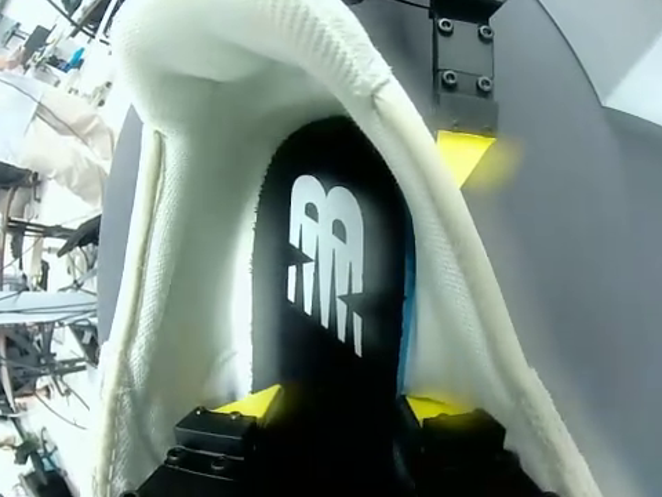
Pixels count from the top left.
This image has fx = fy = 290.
* **true distance the surface at (510,134) to the surface at (548,100):** 1.6 in
* **measured distance the surface at (470,111) to the surface at (577,222):** 3.3 in
* **the surface at (553,135) camera range:** 4.4 in
* **lens-to-surface at (539,320) distance:** 4.1 in
